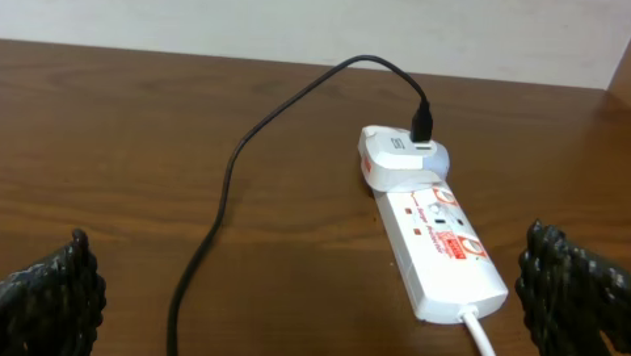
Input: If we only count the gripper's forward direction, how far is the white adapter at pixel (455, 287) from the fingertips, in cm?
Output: 13 cm
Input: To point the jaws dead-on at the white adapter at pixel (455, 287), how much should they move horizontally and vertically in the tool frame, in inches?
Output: 4 in right, 6 in down
